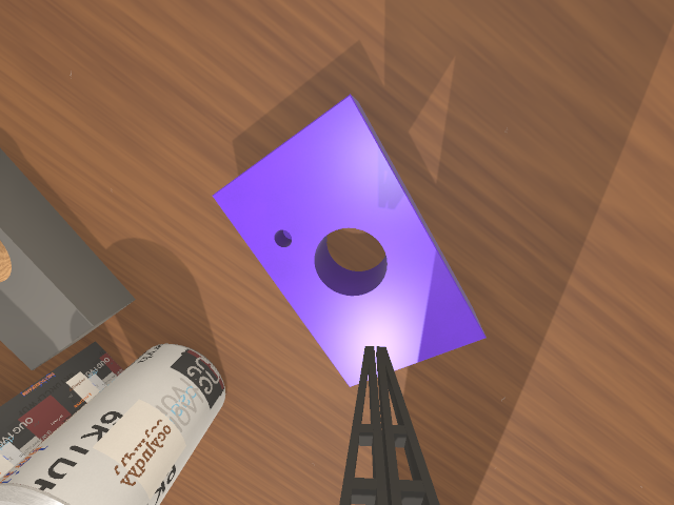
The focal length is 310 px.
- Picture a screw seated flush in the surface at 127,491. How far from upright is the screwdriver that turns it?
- 90 degrees.
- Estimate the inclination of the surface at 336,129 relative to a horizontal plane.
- 0 degrees.
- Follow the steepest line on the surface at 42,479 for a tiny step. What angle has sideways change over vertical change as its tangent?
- 0 degrees.
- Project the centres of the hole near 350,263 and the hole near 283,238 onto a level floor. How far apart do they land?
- 4 cm.
